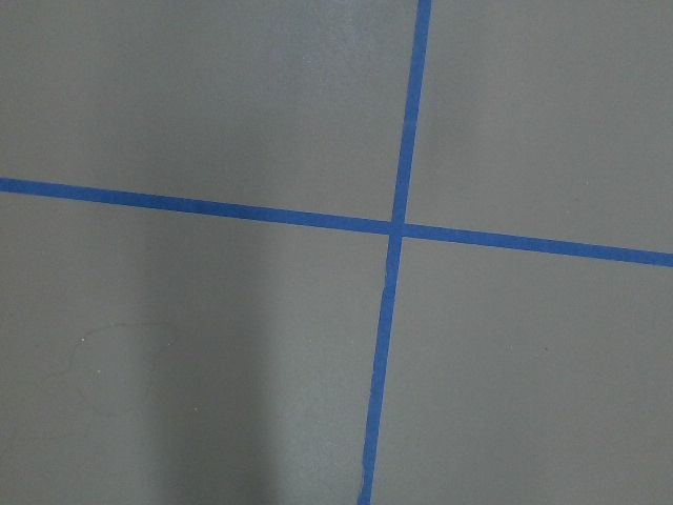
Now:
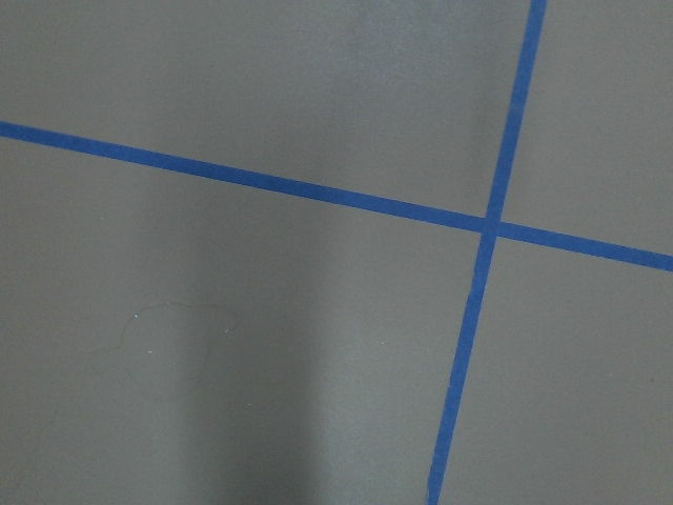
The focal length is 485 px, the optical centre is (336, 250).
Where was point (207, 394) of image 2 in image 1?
[156, 402]
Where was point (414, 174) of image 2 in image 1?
[325, 188]
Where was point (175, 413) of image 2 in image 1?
[128, 424]
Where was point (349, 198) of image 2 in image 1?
[270, 214]
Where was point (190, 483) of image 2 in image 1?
[148, 486]
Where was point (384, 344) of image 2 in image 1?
[313, 341]
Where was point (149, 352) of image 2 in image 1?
[99, 370]
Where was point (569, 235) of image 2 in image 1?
[464, 230]
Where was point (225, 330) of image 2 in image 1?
[168, 343]
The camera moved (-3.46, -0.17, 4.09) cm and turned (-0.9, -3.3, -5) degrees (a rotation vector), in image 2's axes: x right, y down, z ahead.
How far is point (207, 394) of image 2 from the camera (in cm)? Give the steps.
In image 1: (156, 402)
Lens distortion: small
With the camera's turn undone = (156, 402) rotated by (0.9, 3.3, 5) degrees = (176, 376)
Shift in x = 176 - 207 = -31 px
Pixels from centre = 176 - 336 = -160 px
Depth = (focal length × move right - pixels from centre × move ahead) / shift = (485 × (-3.46) - (-160) × 4.09) / (-31) = (-1678.1 - (-654.4)) / (-31) = -1023.7 / (-31) = 33.0 cm
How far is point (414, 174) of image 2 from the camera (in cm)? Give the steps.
In image 1: (325, 188)
Lens distortion: small
With the camera's turn undone = (325, 188) rotated by (0.9, 3.3, 5) degrees = (359, 181)
Shift in x = 359 - 414 = -55 px
Pixels from centre = 359 - 336 = 23 px
Depth = (focal length × move right - pixels from centre × move ahead) / shift = (485 × (-3.46) - 23 × 4.09) / (-55) = (-1678.1 - 94.07) / (-55) = -1772.17 / (-55) = 32.2 cm
